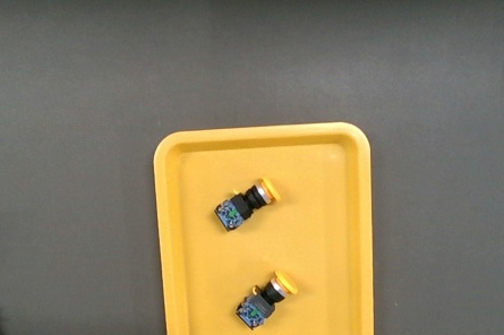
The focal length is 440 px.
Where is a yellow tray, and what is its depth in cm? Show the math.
Location: (313, 235)
Edges: (162, 262), (371, 251)
Apparent span = √((371 − 162)² + (262 − 251)²) = 209 px
Real span ≈ 26.4 cm
Distance = focal length × real span / apparent span = 440 × 26.4 / 209 = 55.6 cm
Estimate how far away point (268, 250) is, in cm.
58.0
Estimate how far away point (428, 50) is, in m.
0.541
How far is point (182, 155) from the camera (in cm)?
56.9
